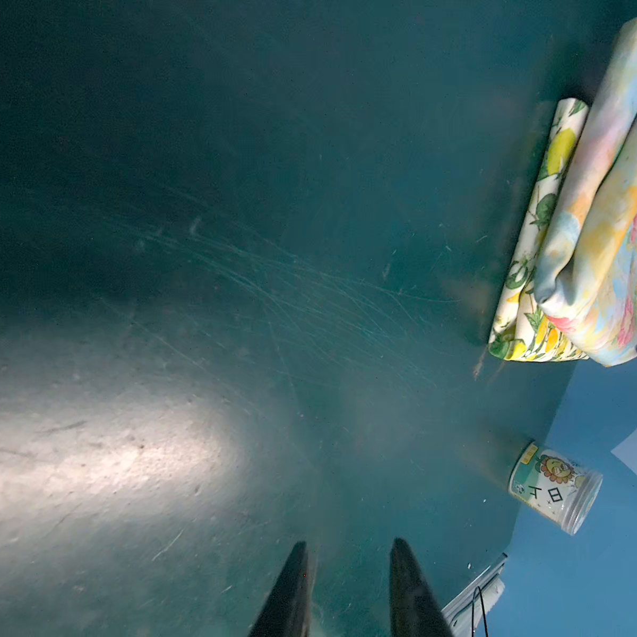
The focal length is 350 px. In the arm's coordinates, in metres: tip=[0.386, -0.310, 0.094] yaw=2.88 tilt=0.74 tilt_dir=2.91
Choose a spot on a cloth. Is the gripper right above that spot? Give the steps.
Cloth: pixel (525, 337)
Spot straight below the gripper: (219, 409)
Error right in the image ≈ 0.220 m
Error up in the image ≈ -0.025 m, after correcting for the viewing angle (in raw pixels, the point is above the landing spot)
Image right, in the arm's axes = (cos(yaw), sin(yaw)) = (cos(2.88), sin(2.88)) = (-0.966, 0.259)
Image up, in the arm's axes = (-sin(yaw), cos(yaw)) = (-0.259, -0.966)
Move = error right · image right + error up · image up = 0.220 · (-0.966, 0.259) + (-0.025) · (-0.259, -0.966) = (-0.206, 0.081) m
Goal = tip + move = (0.386, -0.310) + (-0.206, 0.081) = (0.180, -0.229) m
Distance to move = √((-0.206)² + 0.081²) = 0.221 m
Lined up (within 0.02 m)? 0.221 ≥ 0.02, so no
